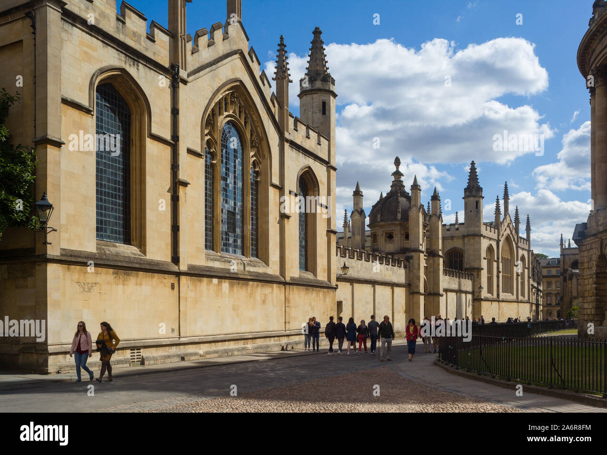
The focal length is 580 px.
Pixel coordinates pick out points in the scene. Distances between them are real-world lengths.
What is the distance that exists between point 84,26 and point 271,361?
1150 centimetres

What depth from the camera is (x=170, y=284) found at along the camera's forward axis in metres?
18.7

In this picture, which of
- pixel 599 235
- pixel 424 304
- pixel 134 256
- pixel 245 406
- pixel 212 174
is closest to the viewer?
pixel 245 406

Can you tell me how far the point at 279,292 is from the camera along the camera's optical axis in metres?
25.8

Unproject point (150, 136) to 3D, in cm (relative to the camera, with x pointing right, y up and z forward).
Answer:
(-485, 288, 1847)

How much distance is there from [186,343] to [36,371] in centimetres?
576

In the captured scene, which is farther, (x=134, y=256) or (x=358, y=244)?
(x=358, y=244)

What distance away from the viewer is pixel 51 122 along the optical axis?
14.7m

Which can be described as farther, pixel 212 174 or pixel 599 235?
pixel 599 235

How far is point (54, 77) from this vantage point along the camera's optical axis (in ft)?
48.9

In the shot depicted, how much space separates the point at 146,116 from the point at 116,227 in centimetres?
367

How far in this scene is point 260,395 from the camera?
1089cm

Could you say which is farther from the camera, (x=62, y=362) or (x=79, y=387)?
(x=62, y=362)

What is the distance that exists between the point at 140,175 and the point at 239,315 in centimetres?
703

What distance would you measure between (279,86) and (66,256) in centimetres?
1558

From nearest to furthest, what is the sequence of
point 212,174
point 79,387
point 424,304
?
1. point 79,387
2. point 212,174
3. point 424,304

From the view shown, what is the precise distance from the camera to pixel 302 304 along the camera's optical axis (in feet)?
91.8

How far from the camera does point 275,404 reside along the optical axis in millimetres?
9791

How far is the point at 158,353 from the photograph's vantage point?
17829 mm

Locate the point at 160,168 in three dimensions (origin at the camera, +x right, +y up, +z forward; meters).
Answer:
(-4.64, 1.92, 18.91)

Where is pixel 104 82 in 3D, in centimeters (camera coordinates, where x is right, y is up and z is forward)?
(-588, 429, 1729)

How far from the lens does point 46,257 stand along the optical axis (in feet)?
46.5

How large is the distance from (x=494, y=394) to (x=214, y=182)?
14.2 meters
